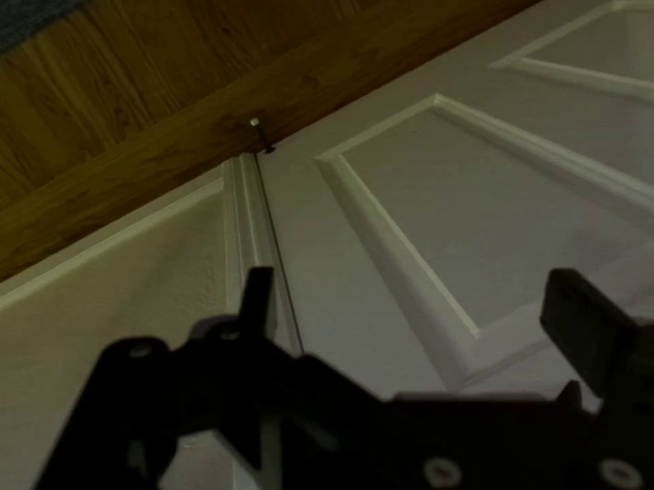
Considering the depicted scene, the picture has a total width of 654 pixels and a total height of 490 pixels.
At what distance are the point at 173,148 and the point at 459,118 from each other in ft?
2.04

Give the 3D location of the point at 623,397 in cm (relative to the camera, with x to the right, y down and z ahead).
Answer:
(5.2, 2.7, 8.9)

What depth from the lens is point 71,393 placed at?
2.046 ft

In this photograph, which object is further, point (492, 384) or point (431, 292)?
point (431, 292)

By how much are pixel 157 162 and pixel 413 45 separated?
0.62 metres

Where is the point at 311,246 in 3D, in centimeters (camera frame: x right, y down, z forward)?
(-2.1, 0.1, 66.0)

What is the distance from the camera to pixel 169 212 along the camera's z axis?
102.6 centimetres

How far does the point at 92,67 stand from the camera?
0.99 meters

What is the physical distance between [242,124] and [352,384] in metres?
1.07

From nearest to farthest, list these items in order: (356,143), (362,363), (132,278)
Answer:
1. (362,363)
2. (132,278)
3. (356,143)

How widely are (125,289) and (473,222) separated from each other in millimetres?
564

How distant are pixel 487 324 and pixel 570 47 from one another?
2.072ft

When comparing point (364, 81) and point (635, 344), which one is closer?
point (635, 344)

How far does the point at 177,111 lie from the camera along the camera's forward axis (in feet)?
3.48

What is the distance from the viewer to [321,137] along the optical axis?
1008mm

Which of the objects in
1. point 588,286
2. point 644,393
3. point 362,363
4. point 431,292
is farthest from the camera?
point 431,292

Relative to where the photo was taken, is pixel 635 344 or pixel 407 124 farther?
pixel 407 124

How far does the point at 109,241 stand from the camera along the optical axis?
103.9 cm

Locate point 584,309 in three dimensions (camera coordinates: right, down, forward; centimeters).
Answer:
(7.1, 1.8, 13.9)

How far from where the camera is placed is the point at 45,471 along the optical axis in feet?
0.25

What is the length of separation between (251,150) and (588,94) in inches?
27.30

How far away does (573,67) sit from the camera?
0.76 metres

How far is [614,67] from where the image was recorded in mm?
702
